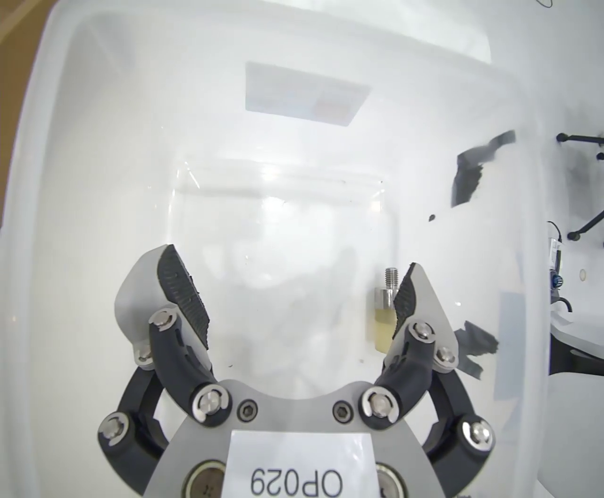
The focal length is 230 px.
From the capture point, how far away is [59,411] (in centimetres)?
13.3

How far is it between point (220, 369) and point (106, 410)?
0.08 meters

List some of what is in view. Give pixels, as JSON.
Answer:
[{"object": "small bolt", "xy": [385, 306]}]

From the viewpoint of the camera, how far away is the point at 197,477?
0.202 ft

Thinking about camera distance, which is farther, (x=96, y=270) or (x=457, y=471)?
(x=96, y=270)

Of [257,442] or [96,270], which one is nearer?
[257,442]

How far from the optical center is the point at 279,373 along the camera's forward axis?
0.17 m

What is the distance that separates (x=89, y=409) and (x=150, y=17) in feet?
0.94

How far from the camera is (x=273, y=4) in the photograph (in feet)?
0.58

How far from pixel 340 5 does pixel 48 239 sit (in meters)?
0.30

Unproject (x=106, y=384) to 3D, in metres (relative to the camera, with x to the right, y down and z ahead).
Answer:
(-0.129, 0.092, 0.147)

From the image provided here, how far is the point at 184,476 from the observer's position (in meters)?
0.06

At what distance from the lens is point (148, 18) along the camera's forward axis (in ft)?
0.50

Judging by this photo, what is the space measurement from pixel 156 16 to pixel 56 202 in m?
0.16

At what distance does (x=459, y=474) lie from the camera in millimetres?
67

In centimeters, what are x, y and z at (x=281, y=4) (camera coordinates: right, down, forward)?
(-0.9, -21.1, 17.7)

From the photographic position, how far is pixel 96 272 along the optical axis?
149 mm
